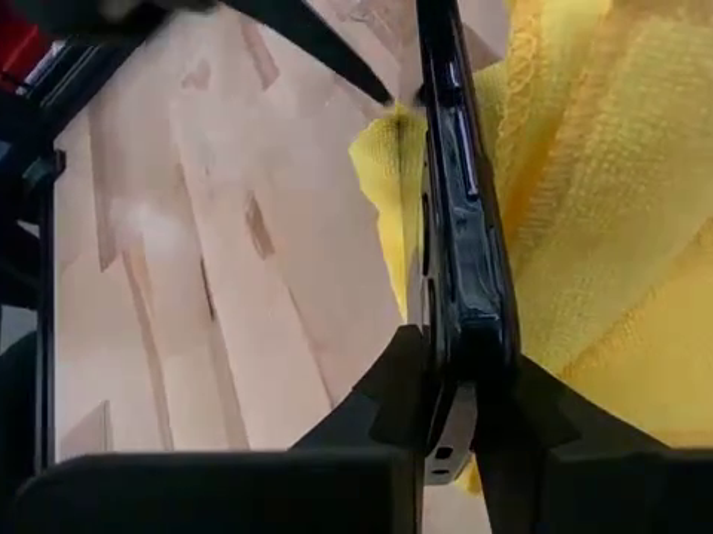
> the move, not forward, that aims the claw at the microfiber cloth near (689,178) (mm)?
right: 64 / up: 33
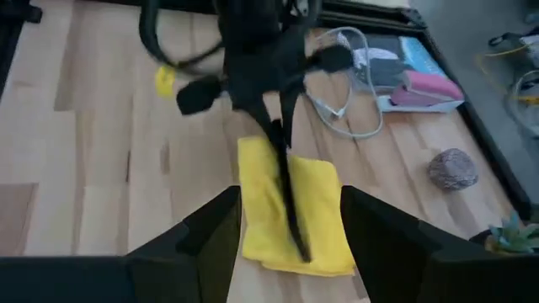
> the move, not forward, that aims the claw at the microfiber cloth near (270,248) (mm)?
left: 9 / down: 153
